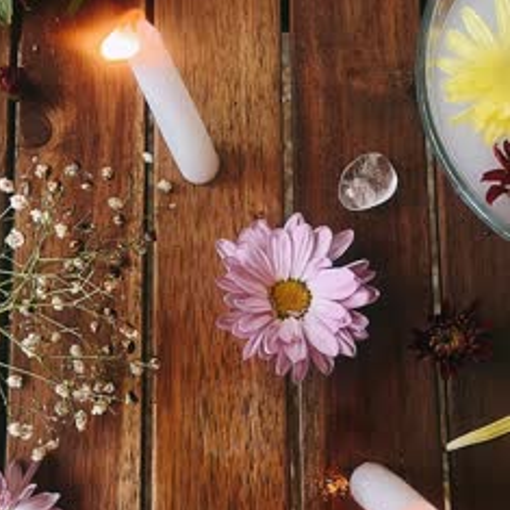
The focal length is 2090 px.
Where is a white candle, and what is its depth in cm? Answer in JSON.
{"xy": [166, 96], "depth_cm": 88.5}
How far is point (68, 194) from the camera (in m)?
0.929
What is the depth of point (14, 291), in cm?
91.2
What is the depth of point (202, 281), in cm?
92.2
